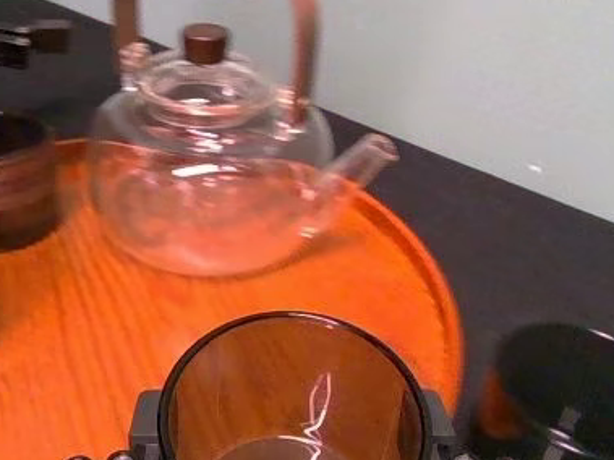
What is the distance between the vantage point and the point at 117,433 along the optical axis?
25.9 centimetres

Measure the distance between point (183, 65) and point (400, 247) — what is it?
162mm

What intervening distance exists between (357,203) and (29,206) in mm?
198

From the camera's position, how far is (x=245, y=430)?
0.643 feet

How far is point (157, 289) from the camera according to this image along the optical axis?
338 millimetres

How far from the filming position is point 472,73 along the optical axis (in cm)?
47.4

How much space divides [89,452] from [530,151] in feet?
1.18

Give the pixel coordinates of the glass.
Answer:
(295, 430)

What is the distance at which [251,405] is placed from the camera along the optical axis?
0.19m

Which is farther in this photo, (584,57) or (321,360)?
(584,57)

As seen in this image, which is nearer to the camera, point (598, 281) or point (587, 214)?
point (598, 281)

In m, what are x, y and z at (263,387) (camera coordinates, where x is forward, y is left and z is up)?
(0.192, 0.013, -0.047)

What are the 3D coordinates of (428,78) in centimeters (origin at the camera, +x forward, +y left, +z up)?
(50.0, -9.4, 11.8)

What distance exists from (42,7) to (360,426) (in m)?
0.77

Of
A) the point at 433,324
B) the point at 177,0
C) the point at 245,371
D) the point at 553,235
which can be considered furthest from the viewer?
the point at 177,0

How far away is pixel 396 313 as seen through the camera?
336 millimetres

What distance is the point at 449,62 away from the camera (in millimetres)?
483

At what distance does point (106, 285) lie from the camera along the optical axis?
33.7cm
